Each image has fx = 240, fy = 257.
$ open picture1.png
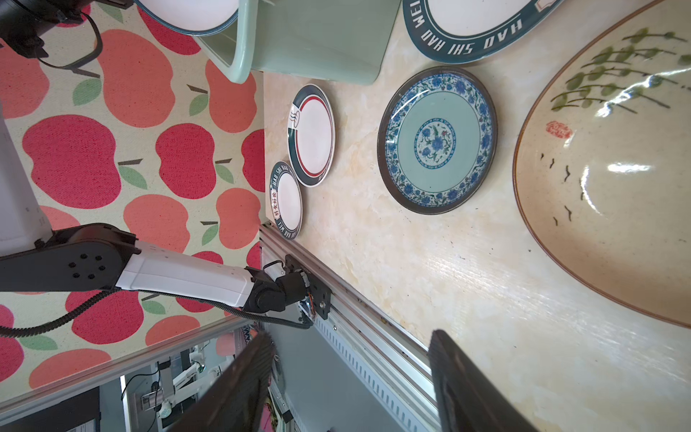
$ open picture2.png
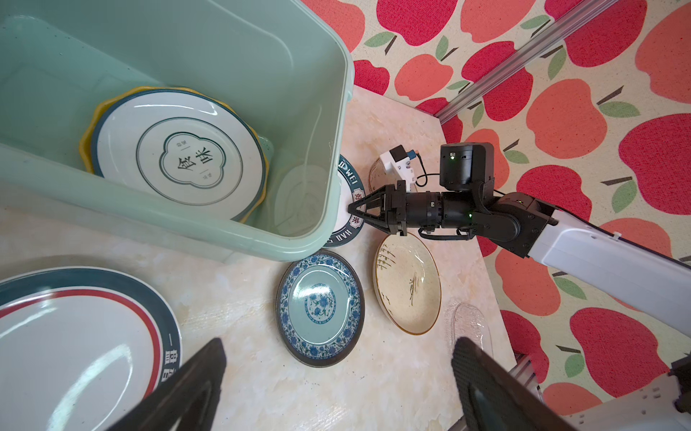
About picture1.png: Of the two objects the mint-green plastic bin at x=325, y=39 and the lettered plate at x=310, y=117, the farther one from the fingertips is the lettered plate.
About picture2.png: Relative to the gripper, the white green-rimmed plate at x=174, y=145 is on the left.
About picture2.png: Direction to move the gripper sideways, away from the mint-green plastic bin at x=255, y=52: right.
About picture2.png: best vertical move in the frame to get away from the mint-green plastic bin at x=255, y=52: down
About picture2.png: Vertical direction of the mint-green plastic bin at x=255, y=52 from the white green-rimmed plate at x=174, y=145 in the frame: up
